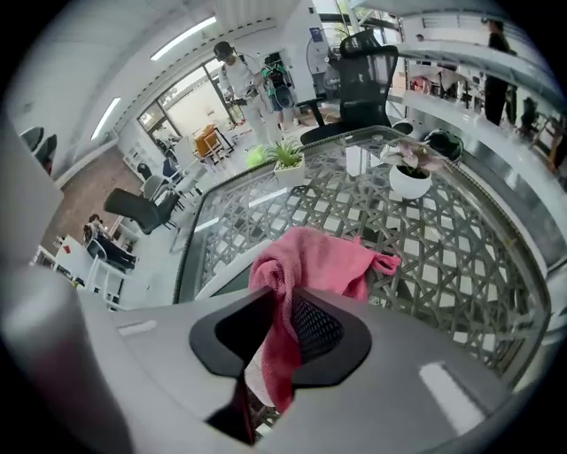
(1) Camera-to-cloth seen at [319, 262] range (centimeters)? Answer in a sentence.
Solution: The cloth seen at [319, 262] lies at roughly 12.1cm from the camera.
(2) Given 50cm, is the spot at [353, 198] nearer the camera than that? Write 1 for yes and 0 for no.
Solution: 1
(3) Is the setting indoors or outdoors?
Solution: Indoors
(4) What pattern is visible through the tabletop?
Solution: It has a geometric lattice pattern.
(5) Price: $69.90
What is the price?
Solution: $69.90
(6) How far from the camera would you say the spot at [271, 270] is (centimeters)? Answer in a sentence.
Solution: Seen from the camera, the spot at [271, 270] lies at a depth of 10.5cm.
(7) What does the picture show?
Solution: A gripper holds a pink cloth over a glass-topped table with two potted plants, in a bright room with chairs and people in the background.
